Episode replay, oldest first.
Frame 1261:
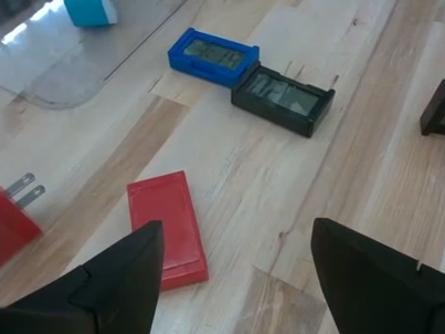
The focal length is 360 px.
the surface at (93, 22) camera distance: 31.0 cm
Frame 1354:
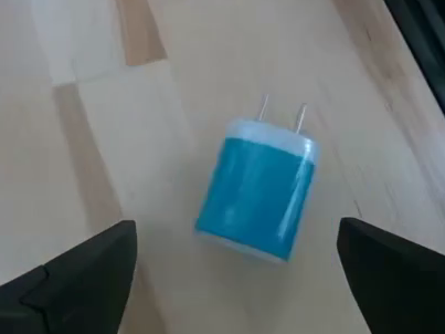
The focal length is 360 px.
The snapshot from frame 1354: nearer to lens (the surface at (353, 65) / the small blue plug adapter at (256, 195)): the small blue plug adapter at (256, 195)
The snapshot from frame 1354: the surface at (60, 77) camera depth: 13.0 cm
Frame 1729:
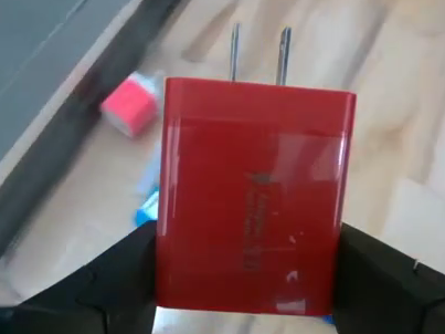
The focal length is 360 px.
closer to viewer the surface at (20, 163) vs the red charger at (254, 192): the red charger at (254, 192)
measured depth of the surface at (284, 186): 8.4 cm
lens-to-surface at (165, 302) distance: 8.5 cm
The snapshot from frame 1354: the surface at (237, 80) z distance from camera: 13.9 cm
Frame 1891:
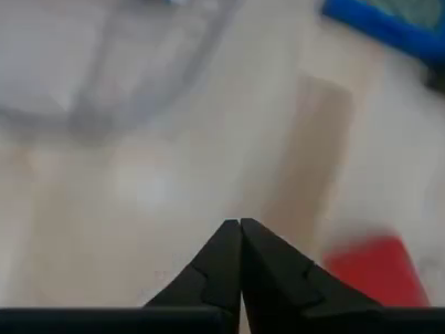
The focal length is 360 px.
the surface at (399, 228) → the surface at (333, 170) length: 4.2 cm
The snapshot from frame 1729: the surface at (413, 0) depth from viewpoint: 33.7 cm
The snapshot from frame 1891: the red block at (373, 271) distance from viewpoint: 15.3 cm
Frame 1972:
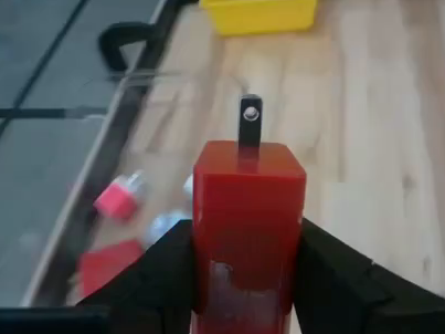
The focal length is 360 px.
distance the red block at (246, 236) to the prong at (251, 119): 3.2 cm
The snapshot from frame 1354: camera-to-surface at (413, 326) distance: 7.5 cm
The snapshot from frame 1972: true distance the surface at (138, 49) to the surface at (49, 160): 139.3 cm
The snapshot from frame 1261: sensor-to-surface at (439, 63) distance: 27.7 cm
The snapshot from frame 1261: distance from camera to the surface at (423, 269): 7.3 cm
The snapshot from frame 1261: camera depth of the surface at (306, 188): 21.7 cm
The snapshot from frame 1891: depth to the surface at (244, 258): 8.3 cm
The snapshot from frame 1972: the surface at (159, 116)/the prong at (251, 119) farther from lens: the surface at (159, 116)
